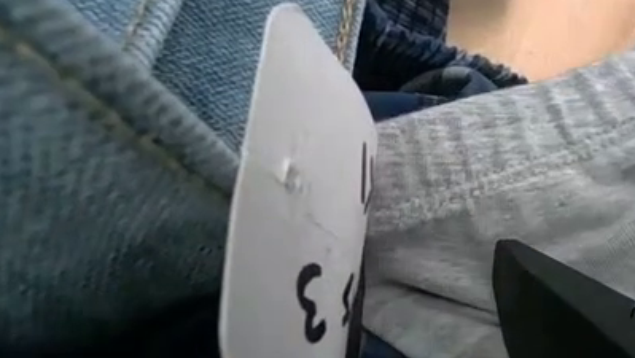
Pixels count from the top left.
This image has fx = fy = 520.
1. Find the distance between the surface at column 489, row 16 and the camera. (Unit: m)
0.179 m
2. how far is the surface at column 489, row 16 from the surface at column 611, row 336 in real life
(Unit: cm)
14.5 cm
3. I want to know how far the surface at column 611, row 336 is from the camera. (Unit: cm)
6.0 cm
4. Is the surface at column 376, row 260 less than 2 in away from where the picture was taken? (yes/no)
No
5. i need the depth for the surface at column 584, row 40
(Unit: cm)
16.8 cm
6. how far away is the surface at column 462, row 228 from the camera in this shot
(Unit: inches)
5.0 in
